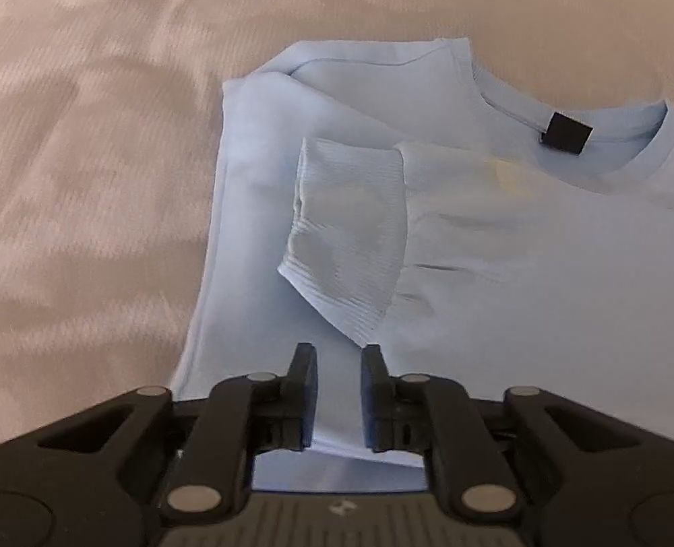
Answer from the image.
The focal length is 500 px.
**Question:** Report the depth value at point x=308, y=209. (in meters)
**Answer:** 0.233

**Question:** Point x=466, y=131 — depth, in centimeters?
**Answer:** 28.7

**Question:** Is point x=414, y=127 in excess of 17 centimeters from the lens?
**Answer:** yes

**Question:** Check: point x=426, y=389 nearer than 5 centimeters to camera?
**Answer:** no

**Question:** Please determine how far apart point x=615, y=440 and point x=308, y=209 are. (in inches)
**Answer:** 7.1

